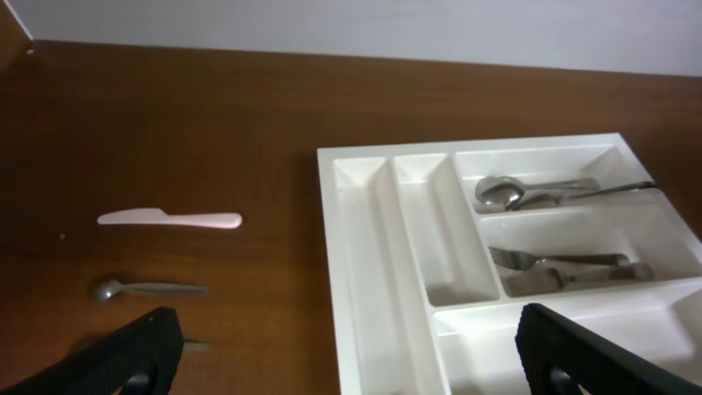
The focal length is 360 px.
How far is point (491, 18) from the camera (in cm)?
59.6
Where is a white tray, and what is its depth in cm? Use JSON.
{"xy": [428, 312], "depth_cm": 34.8}
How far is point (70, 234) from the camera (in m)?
0.420
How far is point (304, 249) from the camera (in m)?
0.428
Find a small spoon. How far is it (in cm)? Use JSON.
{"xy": [111, 286], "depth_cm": 38.6}
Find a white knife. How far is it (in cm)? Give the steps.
Position in the image: (137, 215)
Opposite edges: (101, 215), (241, 220)
Span in the image = sqrt((241 - 101)^2 + (220 - 215)^2) = 140 px
True span ≈ 17.4 cm
Distance = focal length * true span / span in the image = 360 * 17.4 / 140 = 44.7 cm
